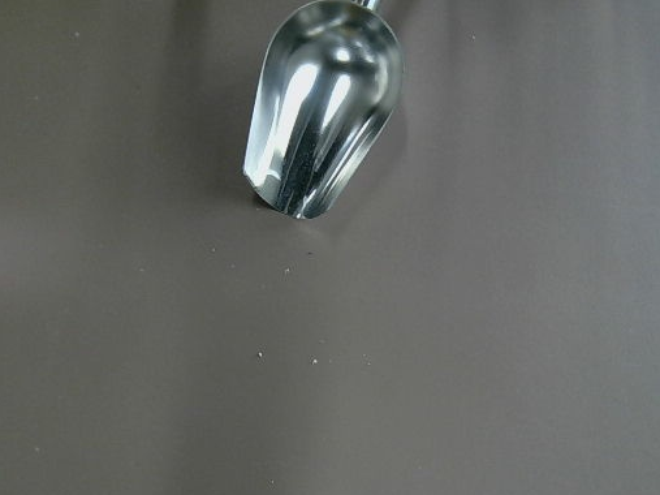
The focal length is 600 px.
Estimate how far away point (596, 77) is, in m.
0.438
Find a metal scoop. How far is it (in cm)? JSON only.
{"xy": [332, 72], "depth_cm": 41.6}
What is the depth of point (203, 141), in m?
0.445
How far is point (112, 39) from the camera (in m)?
0.457
